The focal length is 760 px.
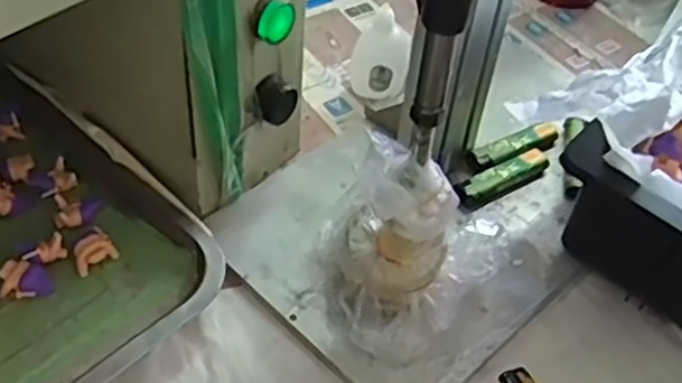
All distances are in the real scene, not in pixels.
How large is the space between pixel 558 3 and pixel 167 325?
1.653 ft

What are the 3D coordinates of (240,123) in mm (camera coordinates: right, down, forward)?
(-66, -44, 492)

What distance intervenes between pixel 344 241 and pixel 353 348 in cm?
6.6

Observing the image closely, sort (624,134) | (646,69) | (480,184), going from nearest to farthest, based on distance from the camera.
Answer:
1. (624,134)
2. (646,69)
3. (480,184)

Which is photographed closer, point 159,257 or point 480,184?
point 159,257

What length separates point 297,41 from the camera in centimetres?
50.3

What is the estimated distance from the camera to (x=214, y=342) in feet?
1.532

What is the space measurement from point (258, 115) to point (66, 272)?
0.516 feet

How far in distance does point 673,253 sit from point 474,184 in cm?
15.1

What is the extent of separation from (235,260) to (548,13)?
1.375 feet

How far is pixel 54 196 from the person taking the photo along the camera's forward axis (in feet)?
1.654

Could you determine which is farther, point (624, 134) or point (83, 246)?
point (83, 246)

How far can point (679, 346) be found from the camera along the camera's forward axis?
485 mm

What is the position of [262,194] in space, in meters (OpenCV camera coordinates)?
(-0.057, 0.002, 0.550)

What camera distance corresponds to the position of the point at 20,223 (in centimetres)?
49.9

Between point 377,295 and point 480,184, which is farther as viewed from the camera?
point 480,184

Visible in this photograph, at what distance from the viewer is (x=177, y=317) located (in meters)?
0.440

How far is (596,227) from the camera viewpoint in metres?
0.479

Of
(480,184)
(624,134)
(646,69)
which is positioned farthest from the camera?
(480,184)

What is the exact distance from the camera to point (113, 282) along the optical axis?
47.7 centimetres

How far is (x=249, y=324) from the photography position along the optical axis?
0.478m

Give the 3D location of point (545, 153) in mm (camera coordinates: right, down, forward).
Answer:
(163, -30, 600)

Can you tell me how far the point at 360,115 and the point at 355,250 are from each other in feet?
0.594
